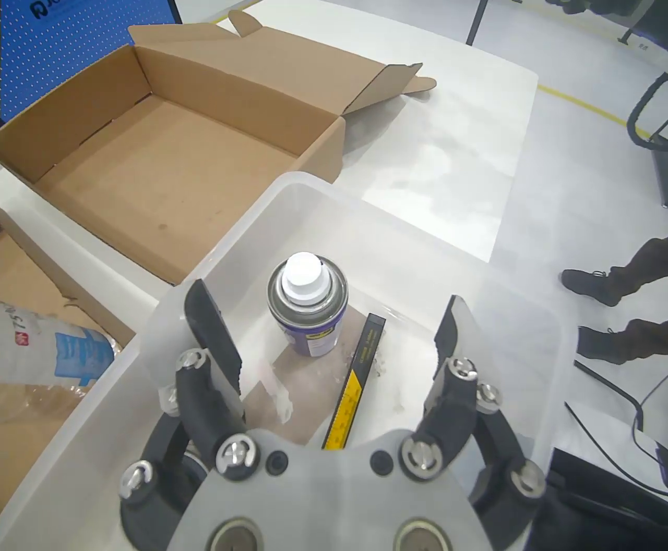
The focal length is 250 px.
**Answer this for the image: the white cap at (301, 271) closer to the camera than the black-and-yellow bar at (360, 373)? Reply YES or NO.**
YES

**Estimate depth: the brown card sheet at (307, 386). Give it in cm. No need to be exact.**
20 centimeters

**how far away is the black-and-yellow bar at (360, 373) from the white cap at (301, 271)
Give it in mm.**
121 millimeters

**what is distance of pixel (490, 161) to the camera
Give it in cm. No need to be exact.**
32 centimeters

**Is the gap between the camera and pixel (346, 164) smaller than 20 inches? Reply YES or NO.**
YES

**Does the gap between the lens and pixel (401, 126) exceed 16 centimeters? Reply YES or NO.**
YES

